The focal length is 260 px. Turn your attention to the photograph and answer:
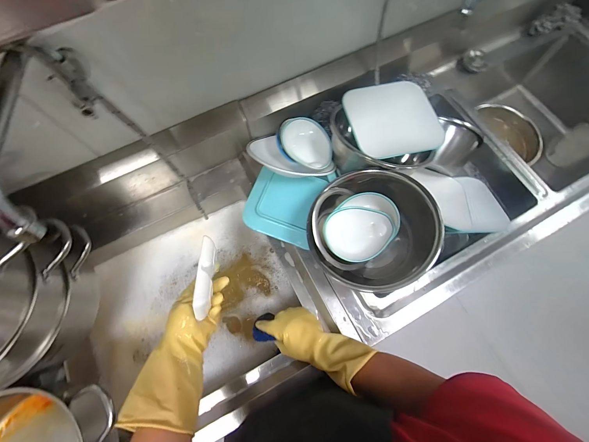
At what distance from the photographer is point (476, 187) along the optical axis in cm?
71.5

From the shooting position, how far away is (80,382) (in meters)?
0.618

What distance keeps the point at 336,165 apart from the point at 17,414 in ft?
2.871

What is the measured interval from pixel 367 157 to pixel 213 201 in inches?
15.83

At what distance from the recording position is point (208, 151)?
0.684m

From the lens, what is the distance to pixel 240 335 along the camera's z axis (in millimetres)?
671

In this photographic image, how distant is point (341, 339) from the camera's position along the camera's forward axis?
48.7 centimetres

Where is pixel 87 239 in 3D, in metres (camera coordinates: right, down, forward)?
(-0.440, 0.039, 0.549)

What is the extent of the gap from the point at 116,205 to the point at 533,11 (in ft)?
4.862

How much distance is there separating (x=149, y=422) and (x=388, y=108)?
0.823 metres

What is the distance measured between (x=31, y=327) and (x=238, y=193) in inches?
19.35

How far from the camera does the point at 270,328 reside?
21.17 inches

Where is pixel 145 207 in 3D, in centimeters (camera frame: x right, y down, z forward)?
(-40.1, -3.5, 69.5)

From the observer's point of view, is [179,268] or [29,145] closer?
[29,145]

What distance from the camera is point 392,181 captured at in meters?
0.559

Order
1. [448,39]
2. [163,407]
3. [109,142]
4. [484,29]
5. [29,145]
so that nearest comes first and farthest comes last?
[163,407] < [29,145] < [109,142] < [448,39] < [484,29]

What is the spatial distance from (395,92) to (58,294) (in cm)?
89.6

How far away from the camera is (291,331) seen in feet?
1.681

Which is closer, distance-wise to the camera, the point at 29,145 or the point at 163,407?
the point at 163,407

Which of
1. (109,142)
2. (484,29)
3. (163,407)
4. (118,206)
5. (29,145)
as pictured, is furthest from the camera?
(484,29)

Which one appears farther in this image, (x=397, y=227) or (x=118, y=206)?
(x=118, y=206)

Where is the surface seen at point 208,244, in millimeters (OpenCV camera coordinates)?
(-165, 45, 497)

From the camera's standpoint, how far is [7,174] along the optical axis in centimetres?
46.5
